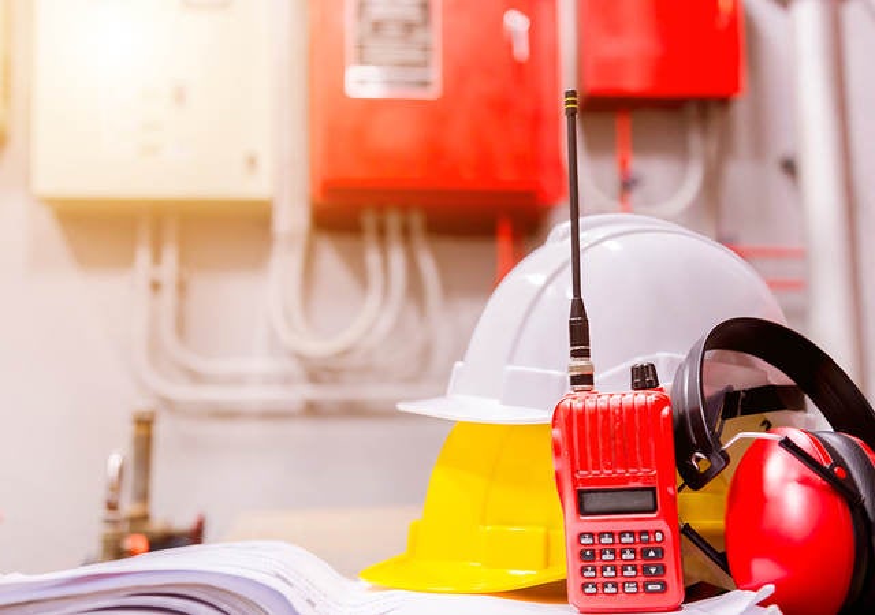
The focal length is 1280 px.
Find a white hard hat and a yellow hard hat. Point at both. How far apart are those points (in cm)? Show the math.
White hard hat: pixel (622, 315), depth ~ 86.7 cm
Yellow hard hat: pixel (499, 515), depth ~ 86.8 cm
Gap across the image ~ 16.0 cm
Depth gap = 86.8 - 86.7 = 0.1 cm
Distance = sqrt(gap across the image**2 + depth gap**2) = sqrt(16.0**2 + 0.1**2) = 16.0 cm
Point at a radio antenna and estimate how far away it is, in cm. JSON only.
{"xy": [579, 309], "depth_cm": 80.6}
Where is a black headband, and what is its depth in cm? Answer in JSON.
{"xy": [777, 356], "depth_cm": 84.1}
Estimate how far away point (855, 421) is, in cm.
82.9
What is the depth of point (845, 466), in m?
0.744
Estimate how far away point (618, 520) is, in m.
0.752
